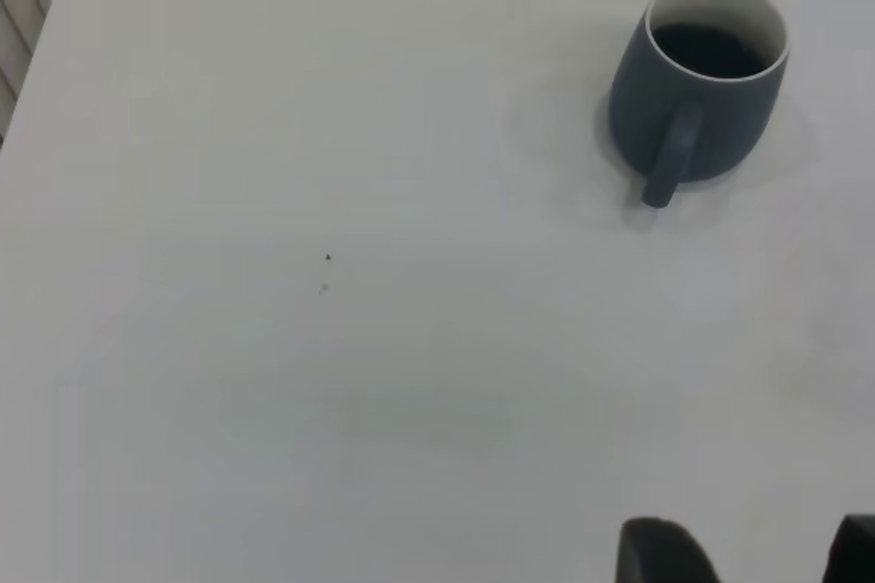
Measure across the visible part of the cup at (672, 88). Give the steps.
Real span ≈ 9.0 cm
Endpoints: (619, 67), (765, 125)
Apparent span = √((765 - 619)² + (125 - 67)²) = 157 px
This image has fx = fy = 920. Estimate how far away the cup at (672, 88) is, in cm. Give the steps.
Depth = focal length · real span / apparent span = 920 · 9.0 / 157 = 52.7 cm
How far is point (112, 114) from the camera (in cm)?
60.5
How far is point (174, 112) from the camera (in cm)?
60.3
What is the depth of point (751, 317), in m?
0.53
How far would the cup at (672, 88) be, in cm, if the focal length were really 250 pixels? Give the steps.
Depth = focal length · real span / apparent span = 250 · 9.0 / 157 = 14.3 cm
